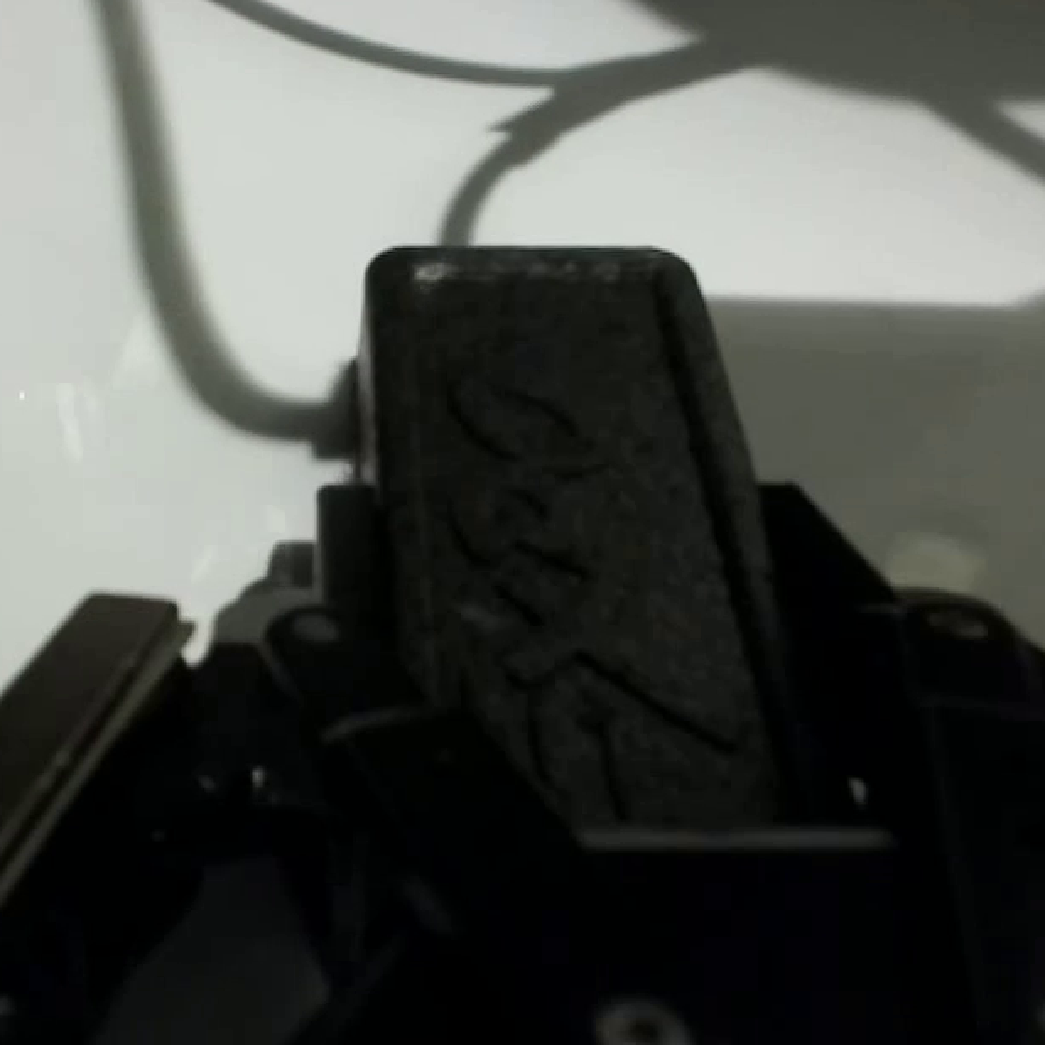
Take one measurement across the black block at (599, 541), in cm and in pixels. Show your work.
Physical span ≈ 4.6 cm
Endpoints: (391, 596), (757, 500)
Span in the image = √((757 - 391)² + (596 - 500)²) = 378 px
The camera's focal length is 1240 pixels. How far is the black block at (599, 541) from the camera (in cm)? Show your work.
Distance from the camera = focal length × physical span / span in the image = 1240 × 4.6 / 378 = 15.1 cm
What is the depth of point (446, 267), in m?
0.173
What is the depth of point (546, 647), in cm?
13.7
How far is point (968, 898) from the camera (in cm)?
8.2
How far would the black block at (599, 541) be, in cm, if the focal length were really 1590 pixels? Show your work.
Distance from the camera = focal length × physical span / span in the image = 1590 × 4.6 / 378 = 19.3 cm
